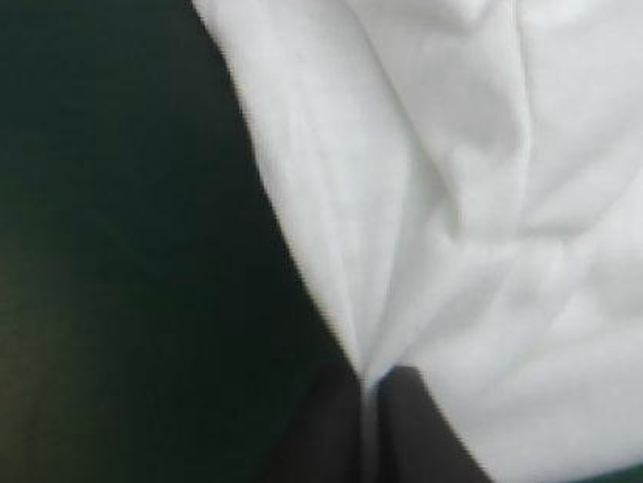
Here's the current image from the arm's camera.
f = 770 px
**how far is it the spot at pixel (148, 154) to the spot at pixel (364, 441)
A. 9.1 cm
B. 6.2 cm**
A

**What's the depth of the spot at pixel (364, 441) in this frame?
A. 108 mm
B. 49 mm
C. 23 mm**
A

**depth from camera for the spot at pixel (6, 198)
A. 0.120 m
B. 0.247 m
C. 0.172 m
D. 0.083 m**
C

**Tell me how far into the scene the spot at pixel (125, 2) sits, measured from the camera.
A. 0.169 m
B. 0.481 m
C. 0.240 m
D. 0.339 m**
A

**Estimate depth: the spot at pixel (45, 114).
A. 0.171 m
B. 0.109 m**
A

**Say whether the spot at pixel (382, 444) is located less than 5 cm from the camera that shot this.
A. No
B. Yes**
A

